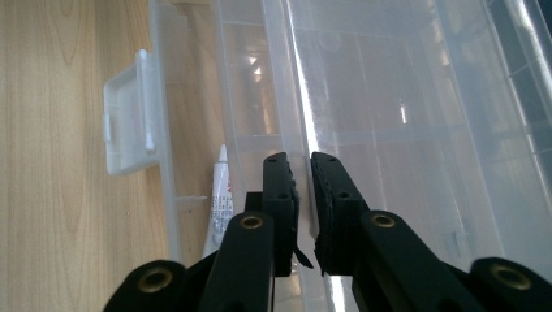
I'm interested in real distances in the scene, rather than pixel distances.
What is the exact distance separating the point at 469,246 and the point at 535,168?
7.4 cm

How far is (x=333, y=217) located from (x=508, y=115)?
0.207 m

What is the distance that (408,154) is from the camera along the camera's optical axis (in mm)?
194

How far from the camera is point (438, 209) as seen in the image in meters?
0.192

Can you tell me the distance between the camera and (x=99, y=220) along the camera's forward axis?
0.729 ft

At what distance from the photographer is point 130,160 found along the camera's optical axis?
0.177m

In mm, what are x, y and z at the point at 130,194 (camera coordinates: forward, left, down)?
(234, 120, 32)

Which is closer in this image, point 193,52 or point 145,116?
point 145,116

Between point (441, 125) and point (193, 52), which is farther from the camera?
point (193, 52)

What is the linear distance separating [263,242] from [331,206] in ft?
0.076

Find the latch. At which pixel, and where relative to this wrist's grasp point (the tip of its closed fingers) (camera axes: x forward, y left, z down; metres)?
[125,120], offset (0.080, 0.111, -0.031)

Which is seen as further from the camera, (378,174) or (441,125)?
(441,125)

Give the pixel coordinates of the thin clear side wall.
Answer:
[296,78]

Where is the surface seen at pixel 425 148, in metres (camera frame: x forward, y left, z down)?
(0.199, -0.106, -0.005)

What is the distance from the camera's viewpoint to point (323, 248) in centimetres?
8.0

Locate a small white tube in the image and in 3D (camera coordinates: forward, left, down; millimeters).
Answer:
[216,195], at (237, 49, 33)

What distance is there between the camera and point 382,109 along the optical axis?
194mm

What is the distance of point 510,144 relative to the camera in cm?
20.2

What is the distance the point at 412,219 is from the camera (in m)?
0.186
